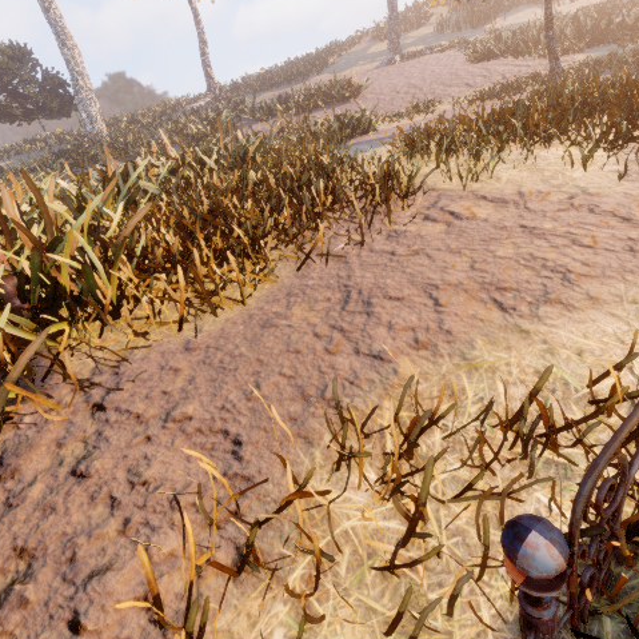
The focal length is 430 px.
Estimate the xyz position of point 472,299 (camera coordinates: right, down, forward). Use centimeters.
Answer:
(100, -14, 275)

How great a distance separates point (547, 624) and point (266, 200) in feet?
14.1

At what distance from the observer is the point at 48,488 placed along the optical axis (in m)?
2.27

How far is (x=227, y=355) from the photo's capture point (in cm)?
276

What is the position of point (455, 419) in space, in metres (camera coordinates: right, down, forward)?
(0.70, 0.50, 2.21)

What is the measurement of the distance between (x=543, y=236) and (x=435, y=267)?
99 centimetres

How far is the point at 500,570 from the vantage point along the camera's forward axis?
1.71 metres

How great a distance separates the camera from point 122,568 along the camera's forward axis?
1851 millimetres

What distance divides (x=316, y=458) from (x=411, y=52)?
3036 cm

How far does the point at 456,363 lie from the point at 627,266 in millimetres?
1502

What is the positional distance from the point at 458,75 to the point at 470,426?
18443mm

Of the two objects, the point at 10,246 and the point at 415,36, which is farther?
the point at 415,36

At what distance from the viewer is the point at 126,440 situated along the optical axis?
2.43 metres

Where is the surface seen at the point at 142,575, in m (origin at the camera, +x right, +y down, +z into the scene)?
(-0.72, 1.03, 1.82)

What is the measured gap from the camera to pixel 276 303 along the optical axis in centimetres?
318

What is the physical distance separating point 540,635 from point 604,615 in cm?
52

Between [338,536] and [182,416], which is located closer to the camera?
[338,536]

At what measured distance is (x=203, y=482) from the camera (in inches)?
83.5

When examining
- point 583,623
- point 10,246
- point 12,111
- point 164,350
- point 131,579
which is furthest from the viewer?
point 12,111

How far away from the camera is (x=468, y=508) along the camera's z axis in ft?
6.21

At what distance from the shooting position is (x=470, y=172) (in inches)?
190

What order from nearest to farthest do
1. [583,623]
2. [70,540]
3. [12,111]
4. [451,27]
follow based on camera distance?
[583,623] < [70,540] < [12,111] < [451,27]
